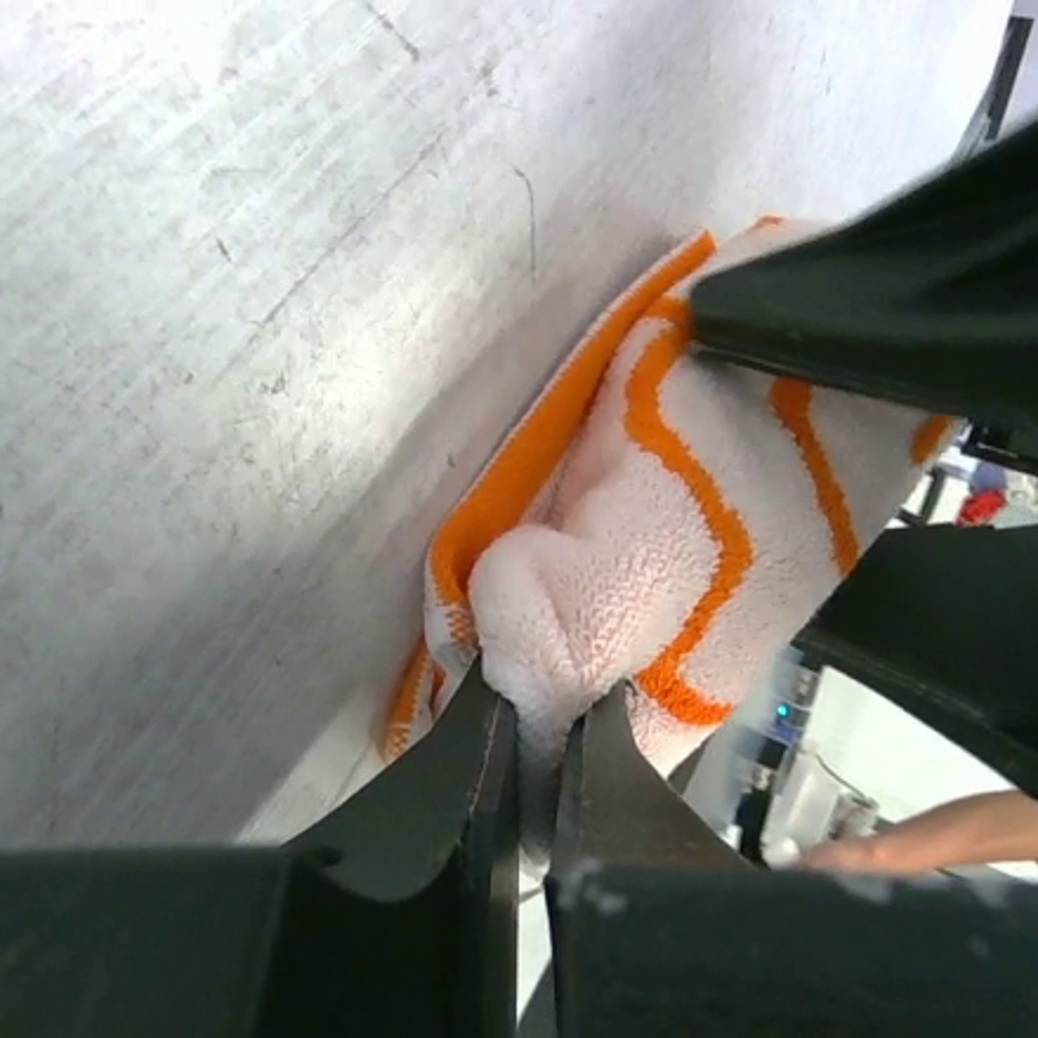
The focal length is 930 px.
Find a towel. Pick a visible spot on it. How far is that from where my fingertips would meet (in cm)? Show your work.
Where the fingertips would meet: at (546, 684), depth ≈ 14.9 cm
Towel: at (664, 520), depth ≈ 14.5 cm
Ahead = object depth − fingertip depth = 14.5 − 14.9 = -0.4 cm
Right of the fingertips ≈ 1.8 cm
Down from the fingertips ≈ -2.6 cm
Straight-line distance = √(ahead² + right² + down²) = √((-0.4)² + 1.8² + (-2.6)²) = 3.2 cm
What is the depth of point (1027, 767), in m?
0.174
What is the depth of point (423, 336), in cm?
12.5
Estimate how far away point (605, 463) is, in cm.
15.4
